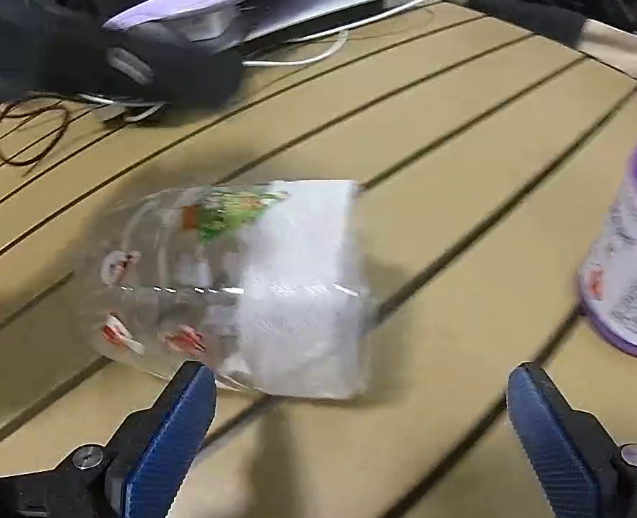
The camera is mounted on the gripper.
(1) What's the camera depth reading for the spot at pixel (110, 158)?
Solution: 10.3 inches
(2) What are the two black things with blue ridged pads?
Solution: Gripper fingers
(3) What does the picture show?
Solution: A clear plastic container with a white label lies on its side on a tan surface with dark grooves, in front of a gripper's two blue-padded fingers, with cables and a partly visible white and purple container nearby.
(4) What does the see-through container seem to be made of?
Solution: Clear plastic
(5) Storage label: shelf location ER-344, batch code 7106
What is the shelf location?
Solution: ER-344
